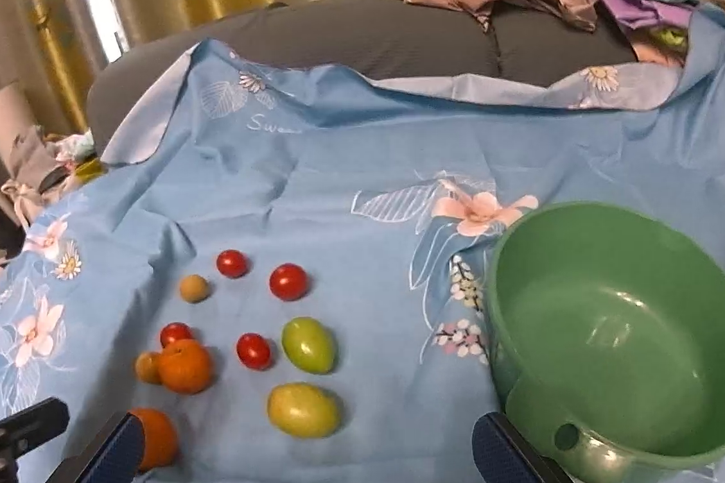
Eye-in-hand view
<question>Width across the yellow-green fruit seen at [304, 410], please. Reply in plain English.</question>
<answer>The estimated width of the yellow-green fruit seen at [304, 410] is 45 millimeters.</answer>
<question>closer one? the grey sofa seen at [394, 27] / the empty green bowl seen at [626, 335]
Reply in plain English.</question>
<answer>Between the empty green bowl seen at [626, 335] and the grey sofa seen at [394, 27], the nearer to the camera turns out to be the empty green bowl.</answer>
